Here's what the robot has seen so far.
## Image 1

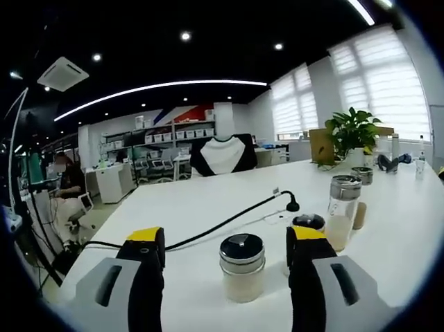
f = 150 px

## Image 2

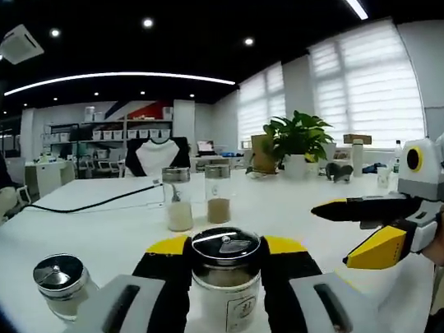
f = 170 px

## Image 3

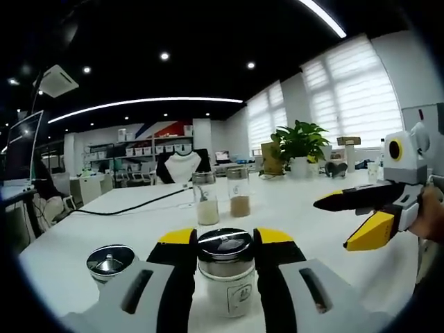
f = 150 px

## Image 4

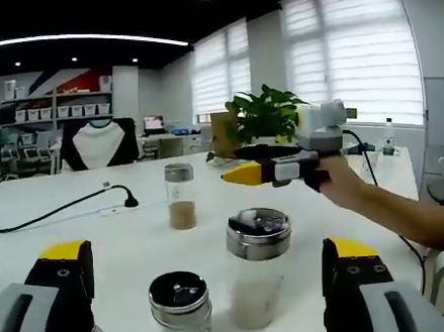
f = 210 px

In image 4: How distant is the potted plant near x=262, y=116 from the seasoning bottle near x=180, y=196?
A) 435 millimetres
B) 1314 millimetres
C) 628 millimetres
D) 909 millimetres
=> C
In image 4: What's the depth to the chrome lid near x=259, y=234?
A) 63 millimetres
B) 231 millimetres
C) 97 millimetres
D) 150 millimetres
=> D
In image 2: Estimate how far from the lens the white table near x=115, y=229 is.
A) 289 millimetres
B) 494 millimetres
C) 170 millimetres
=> A
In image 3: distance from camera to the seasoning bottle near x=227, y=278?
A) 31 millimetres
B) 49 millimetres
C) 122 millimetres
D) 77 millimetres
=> D
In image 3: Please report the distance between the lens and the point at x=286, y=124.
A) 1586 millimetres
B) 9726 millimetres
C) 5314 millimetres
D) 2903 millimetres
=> D
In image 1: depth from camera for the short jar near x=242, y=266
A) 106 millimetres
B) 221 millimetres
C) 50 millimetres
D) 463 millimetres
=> A
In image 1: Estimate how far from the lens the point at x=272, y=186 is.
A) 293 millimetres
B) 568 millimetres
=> B
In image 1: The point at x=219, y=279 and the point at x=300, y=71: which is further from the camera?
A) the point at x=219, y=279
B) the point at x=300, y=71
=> B
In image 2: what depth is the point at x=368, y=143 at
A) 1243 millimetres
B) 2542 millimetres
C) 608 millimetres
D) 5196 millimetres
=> A
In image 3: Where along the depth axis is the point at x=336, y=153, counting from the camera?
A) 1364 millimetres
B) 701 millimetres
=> A
